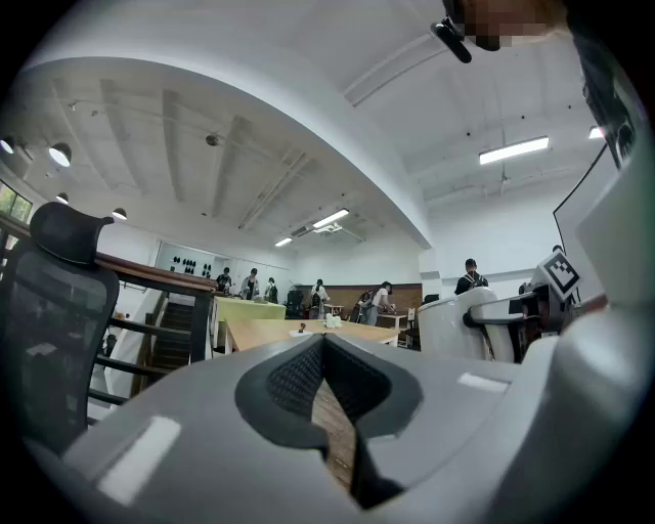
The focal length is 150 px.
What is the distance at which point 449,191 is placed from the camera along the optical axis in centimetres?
272.5

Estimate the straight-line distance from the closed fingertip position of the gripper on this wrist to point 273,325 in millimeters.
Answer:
1239

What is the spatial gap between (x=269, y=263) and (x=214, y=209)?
3335 mm

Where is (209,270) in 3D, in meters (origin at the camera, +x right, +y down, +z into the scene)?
(-5.000, 0.465, 5.829)

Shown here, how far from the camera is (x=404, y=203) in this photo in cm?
213.1

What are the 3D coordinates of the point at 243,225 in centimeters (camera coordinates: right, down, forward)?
(-337.8, -144.0, 594.1)

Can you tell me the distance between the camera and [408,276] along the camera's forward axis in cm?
371.3

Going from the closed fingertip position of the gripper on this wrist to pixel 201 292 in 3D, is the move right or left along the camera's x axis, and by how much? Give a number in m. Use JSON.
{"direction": "left", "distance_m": 0.541}

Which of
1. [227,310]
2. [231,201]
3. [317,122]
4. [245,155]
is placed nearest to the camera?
[317,122]

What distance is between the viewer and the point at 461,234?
2797 millimetres

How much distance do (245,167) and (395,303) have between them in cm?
514.5

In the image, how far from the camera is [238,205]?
4.844 metres

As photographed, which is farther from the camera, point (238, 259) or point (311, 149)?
point (238, 259)

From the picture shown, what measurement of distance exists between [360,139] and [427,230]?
239.1cm

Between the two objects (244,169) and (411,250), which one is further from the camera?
(411,250)

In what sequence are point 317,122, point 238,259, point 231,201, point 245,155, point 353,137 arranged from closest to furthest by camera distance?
point 317,122, point 353,137, point 245,155, point 231,201, point 238,259

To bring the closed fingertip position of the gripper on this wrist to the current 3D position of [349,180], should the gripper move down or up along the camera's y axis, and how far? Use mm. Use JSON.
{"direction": "up", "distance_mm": 911}

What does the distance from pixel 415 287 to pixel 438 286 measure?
61.1cm

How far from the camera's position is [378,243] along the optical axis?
180.99 inches

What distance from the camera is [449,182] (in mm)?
2651

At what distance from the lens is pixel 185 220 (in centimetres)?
483.3

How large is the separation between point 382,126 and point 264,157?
7.753ft

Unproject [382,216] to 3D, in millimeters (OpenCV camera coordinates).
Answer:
(1678, -1261, 4204)

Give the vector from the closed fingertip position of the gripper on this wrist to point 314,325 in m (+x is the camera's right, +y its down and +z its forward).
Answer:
(-0.093, 0.550, 1.233)

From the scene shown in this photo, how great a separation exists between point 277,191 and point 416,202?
326.6cm

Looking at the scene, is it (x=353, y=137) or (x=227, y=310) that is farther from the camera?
(x=227, y=310)

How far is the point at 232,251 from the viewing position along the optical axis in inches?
239.13
